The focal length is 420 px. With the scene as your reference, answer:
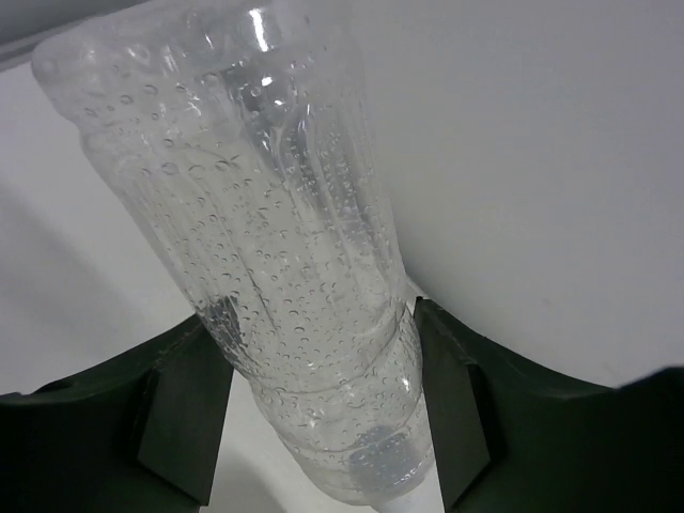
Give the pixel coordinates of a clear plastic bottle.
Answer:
(257, 203)

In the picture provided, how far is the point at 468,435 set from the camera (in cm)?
8.7

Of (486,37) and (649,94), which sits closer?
(649,94)

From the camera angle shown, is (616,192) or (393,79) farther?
(393,79)

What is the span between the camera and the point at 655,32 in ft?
1.10

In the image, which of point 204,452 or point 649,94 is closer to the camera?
point 204,452

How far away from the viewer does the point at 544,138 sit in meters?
0.43

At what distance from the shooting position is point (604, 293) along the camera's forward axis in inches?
20.21

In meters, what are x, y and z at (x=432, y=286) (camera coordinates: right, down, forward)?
(0.137, 0.048, 0.668)

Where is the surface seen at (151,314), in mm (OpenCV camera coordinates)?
(-205, 61, 439)

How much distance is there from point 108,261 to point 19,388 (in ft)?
0.45

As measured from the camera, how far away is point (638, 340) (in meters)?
0.53

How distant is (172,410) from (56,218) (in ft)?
1.39

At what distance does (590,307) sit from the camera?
0.54m

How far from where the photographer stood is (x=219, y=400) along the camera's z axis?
124 millimetres

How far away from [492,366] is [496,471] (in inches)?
0.80

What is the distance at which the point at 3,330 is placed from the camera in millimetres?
372

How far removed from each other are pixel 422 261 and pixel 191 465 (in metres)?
0.56
